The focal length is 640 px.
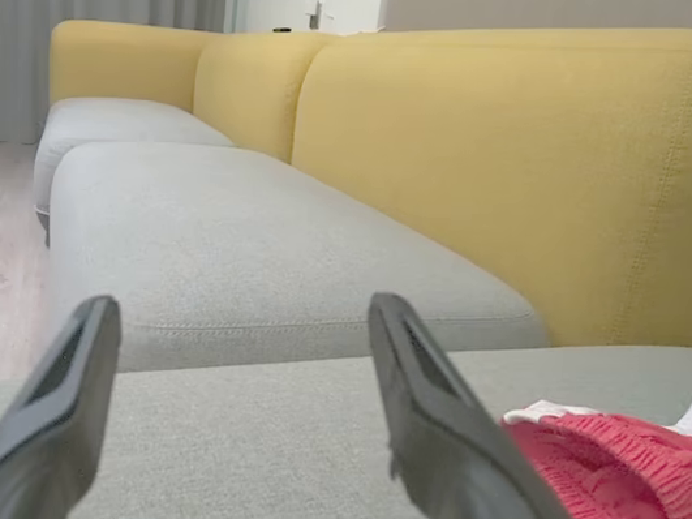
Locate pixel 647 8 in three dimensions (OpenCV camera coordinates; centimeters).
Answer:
(50.6, -42.8, 116.6)

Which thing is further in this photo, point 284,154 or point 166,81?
point 166,81

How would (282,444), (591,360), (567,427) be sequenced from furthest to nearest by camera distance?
(591,360)
(282,444)
(567,427)

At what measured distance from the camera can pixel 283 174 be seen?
135.9 cm

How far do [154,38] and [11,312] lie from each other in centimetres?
173.5

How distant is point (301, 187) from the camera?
1222mm

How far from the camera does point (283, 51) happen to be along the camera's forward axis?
6.022ft

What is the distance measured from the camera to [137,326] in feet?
1.951

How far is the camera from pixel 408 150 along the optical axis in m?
1.212

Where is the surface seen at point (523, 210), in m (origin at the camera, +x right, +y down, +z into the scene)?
(0.241, -0.068, 0.935)

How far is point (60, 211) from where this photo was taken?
110.0cm

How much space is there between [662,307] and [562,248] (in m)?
0.132

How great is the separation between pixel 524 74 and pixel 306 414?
2.409 feet

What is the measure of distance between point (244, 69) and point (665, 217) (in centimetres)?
160.6

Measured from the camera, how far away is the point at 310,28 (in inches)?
95.90

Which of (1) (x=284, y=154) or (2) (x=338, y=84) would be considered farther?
(1) (x=284, y=154)

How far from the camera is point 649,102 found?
791mm

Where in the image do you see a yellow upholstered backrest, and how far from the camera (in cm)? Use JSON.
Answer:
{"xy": [551, 157], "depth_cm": 89.6}
